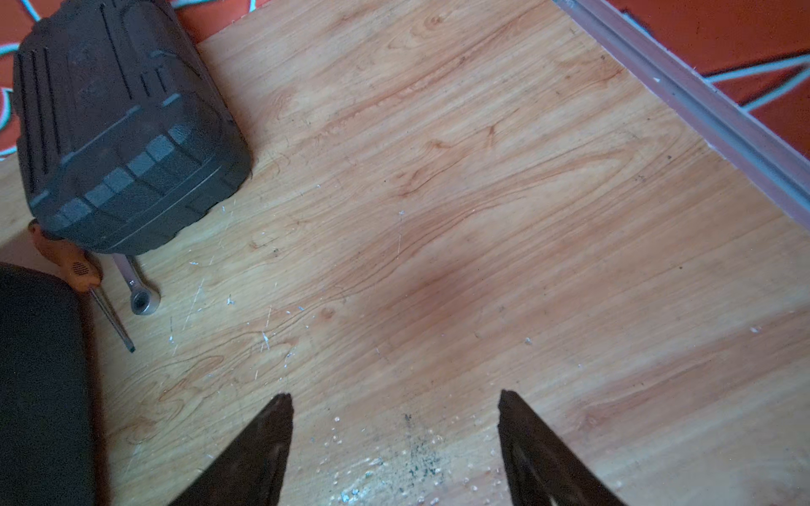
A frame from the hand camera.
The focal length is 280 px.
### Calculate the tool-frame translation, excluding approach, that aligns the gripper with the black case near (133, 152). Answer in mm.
Aligning the claw with the black case near (133, 152) in gripper coordinates takes 172 mm left and 57 mm up.

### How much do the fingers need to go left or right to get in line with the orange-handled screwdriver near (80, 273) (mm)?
Something like 263 mm left.

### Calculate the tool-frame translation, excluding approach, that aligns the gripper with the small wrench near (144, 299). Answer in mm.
In the gripper's frame, pointing the fingers straight at the small wrench near (144, 299) calls for a shift of 199 mm left and 46 mm down.

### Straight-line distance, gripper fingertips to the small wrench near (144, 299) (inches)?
The fingertips are 9.3 in from the small wrench near (144, 299).

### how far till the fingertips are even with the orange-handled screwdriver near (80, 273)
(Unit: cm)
About 13.5 cm along the axis.

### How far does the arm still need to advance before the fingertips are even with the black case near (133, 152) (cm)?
Approximately 12.6 cm.

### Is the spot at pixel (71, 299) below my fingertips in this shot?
No.

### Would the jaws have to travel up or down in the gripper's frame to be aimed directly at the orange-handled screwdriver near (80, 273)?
To aim directly at the orange-handled screwdriver near (80, 273), the end effector must shift, in its own frame, down.

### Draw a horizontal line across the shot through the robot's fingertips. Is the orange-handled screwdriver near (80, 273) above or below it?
The orange-handled screwdriver near (80, 273) appears above the robot's fingertips in the shot.

